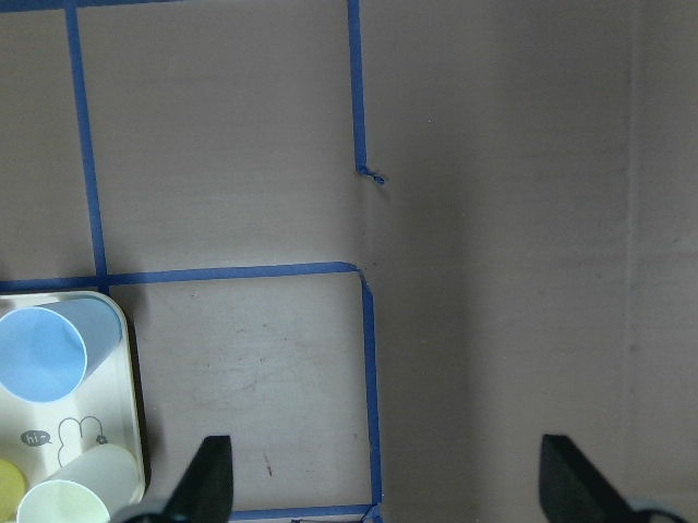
What's the as-the-crow-flies distance from the surface at x=338, y=403 to the surface at x=310, y=299? Measure in mm. 104
What's the as-the-crow-flies distance from the surface at x=387, y=444 to the surface at x=555, y=38? Measure in mm. 394
What's the as-the-crow-flies distance from the surface at x=312, y=496 to the surface at x=86, y=242? Measure in mm. 318
How far does the surface at x=86, y=242 lie from the point of view of this shot? Measure in mm. 456
Depth reading at the surface at x=387, y=444? Measure in mm. 482
Camera-to-surface at x=555, y=38 range? Measure in mm. 433
Looking at this photo, what's the depth of the surface at x=310, y=299? Measure in mm. 463
How far does the camera sit from the surface at x=316, y=298? Measure in mm. 463
